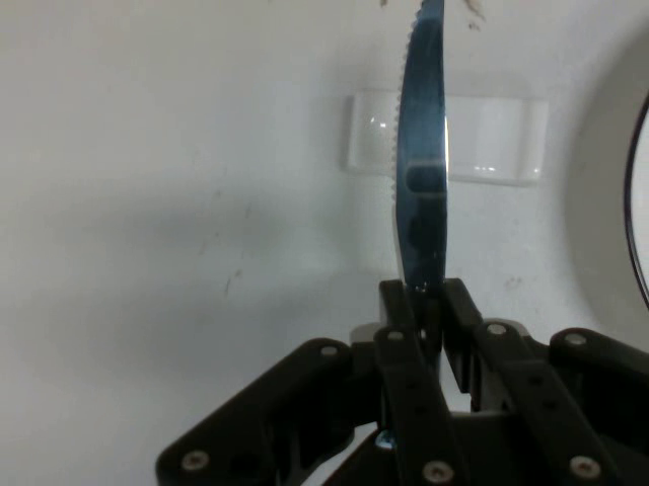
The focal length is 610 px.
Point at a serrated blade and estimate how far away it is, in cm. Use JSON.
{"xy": [420, 171], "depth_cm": 18.1}
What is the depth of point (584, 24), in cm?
24.3
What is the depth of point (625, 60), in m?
0.240
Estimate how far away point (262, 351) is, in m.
0.267
